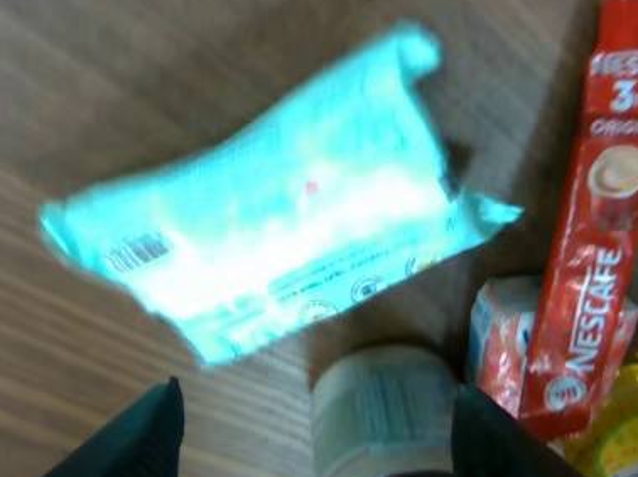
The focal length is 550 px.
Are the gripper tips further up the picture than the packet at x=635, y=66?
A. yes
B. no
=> B
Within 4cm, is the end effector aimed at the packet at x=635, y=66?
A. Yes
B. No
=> B
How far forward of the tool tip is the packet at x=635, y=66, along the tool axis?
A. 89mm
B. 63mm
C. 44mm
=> A
